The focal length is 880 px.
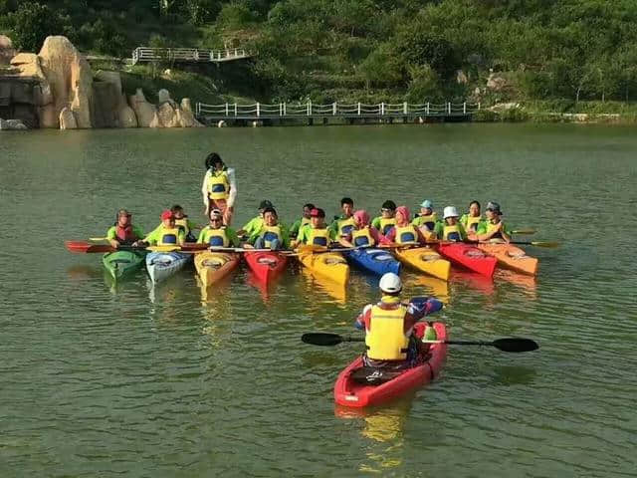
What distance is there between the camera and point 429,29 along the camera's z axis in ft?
240

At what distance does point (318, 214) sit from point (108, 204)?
10.1 meters

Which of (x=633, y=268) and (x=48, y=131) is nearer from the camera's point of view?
(x=633, y=268)

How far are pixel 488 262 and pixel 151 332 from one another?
6.14m

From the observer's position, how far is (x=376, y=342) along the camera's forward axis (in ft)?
31.7

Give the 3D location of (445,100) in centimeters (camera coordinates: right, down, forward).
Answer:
(945, -1034, 6550)

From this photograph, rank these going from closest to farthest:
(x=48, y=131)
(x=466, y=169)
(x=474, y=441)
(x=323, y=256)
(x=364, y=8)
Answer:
(x=474, y=441) → (x=323, y=256) → (x=466, y=169) → (x=48, y=131) → (x=364, y=8)

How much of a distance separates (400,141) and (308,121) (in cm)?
1585

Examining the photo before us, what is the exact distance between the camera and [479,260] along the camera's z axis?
51.2 feet

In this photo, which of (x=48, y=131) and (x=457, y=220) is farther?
(x=48, y=131)

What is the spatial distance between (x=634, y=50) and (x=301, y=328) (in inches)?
2467

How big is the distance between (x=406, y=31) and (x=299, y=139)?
84.2 feet

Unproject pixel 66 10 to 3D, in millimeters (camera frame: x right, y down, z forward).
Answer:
(-19571, -17718, 68250)

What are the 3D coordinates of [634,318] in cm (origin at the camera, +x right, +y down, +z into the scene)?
(475, 119, 1322)

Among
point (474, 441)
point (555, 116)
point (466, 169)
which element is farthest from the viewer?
point (555, 116)

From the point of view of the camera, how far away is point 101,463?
8.54 meters

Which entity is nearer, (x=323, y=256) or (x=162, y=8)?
(x=323, y=256)

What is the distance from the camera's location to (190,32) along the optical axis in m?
73.7

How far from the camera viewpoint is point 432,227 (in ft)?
56.8

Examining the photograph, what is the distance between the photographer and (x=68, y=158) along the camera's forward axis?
35281mm

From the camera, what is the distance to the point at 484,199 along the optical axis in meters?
25.1

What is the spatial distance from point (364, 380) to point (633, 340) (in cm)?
462

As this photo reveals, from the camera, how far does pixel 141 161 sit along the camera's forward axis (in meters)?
34.9
